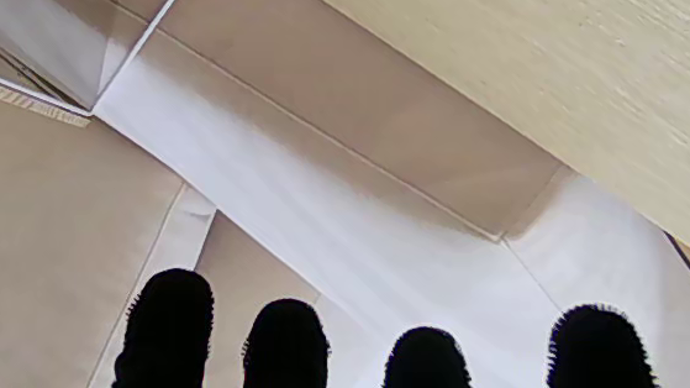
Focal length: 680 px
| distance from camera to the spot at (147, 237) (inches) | 19.1 |
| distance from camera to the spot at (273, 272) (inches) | 19.5 |
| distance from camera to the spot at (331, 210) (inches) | 18.5 |
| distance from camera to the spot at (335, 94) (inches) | 18.3 |
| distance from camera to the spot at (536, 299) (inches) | 19.1 |
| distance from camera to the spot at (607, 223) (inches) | 18.9 |
